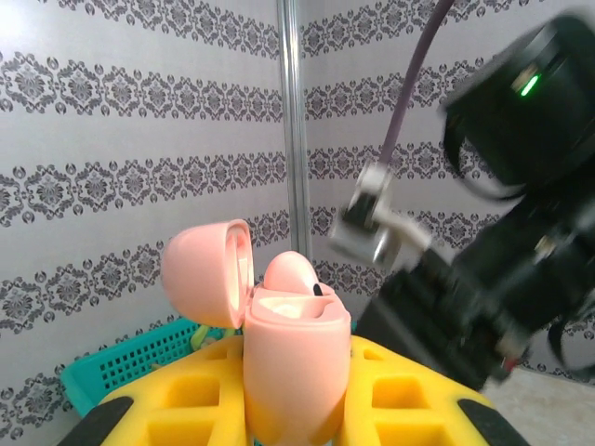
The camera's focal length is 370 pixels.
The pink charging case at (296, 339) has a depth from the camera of 6.1 centimeters.
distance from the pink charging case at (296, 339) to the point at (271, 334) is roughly 0.4 centimeters
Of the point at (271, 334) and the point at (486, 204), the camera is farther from the point at (486, 204).
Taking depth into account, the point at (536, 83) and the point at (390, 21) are 62.0 centimeters apart.
